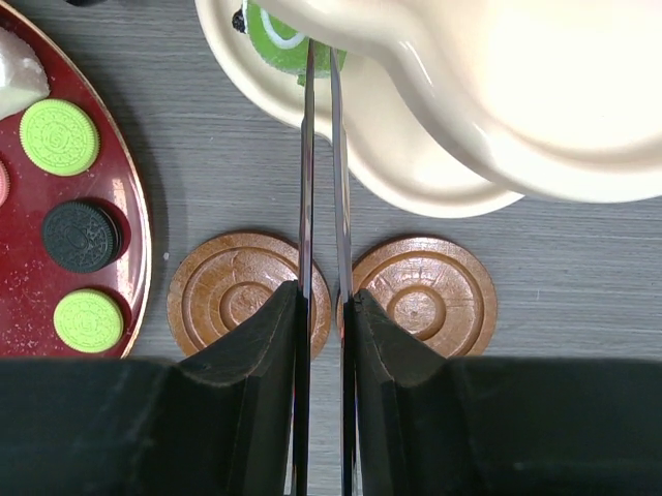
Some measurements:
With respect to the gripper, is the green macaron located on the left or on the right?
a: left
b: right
a

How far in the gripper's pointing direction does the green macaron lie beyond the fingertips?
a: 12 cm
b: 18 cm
a

